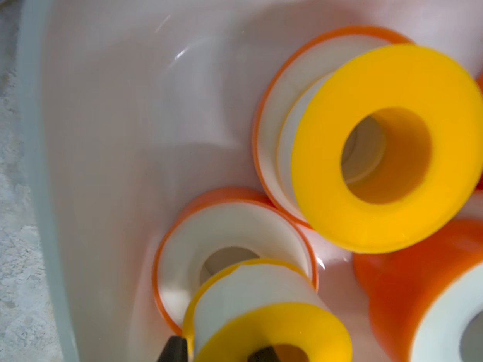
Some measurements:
State whether the gripper appears to the left or right of the yellow tape roll @ x=401, y=84 in the photo. Format: JSON -> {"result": "left"}
In the wrist camera's frame, what's the left/right, up/down and forward/back translation from the white-faced orange roll @ x=482, y=303 to the yellow tape roll @ x=401, y=84? Answer in centimetres. Count right and up and forward as positive. Format: JSON -> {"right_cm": -3.8, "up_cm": 6.3, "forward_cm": -1.5}
